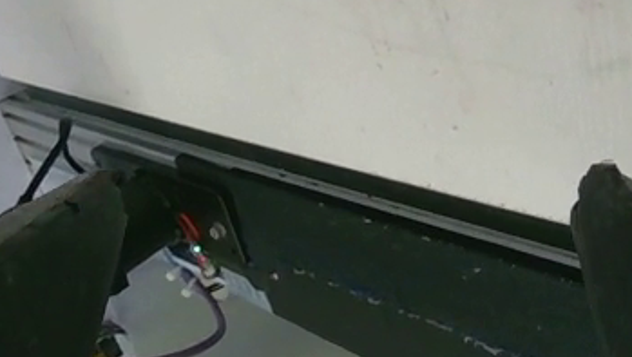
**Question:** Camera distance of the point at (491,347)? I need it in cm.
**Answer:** In camera coordinates, the point at (491,347) has a depth of 44.7 centimeters.

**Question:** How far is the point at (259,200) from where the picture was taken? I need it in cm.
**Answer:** Measured from the camera, the point at (259,200) is 55.2 centimeters away.

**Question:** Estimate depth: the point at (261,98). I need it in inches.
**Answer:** The point at (261,98) appears at a camera distance of 18.8 inches.

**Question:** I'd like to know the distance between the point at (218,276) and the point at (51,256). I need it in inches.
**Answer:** The distance from the point at (218,276) to the point at (51,256) is 21.8 inches.

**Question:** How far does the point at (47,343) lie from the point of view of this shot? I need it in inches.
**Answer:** In camera coordinates, the point at (47,343) has a depth of 4.6 inches.

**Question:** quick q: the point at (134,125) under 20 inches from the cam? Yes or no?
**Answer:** No

